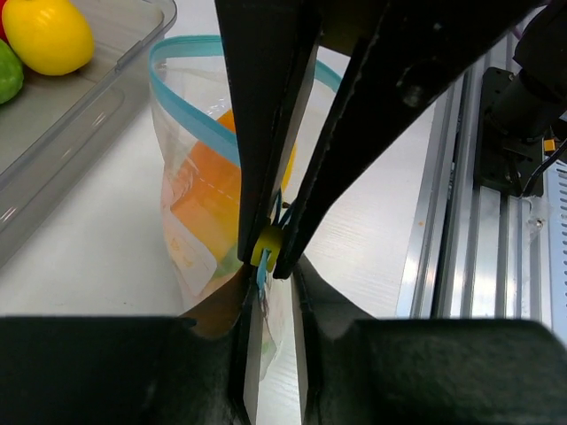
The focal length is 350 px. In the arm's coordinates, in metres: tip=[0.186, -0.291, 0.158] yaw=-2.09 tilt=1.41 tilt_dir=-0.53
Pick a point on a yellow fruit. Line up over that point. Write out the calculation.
Yellow fruit: pixel (48, 31)
Where the gripper would land: (280, 260)
Gap right in the image ≈ -0.234 m
Gap up in the image ≈ 0.272 m
Image right, in the arm's axes = (cos(yaw), sin(yaw)) = (cos(-2.09), sin(-2.09)) = (-0.496, -0.868)
Image up, in the arm's axes = (-sin(yaw), cos(yaw)) = (0.868, -0.496)
Move = gap right · image right + gap up · image up = -0.234 · (-0.496, -0.868) + 0.272 · (0.868, -0.496) = (0.352, 0.068) m
Goal = tip + move = (0.186, -0.291) + (0.352, 0.068) = (0.538, -0.223) m
Distance to move = √(0.352² + 0.068²) = 0.359 m
Lined up already (within 0.02 m)? 0.359 ≥ 0.02, so no
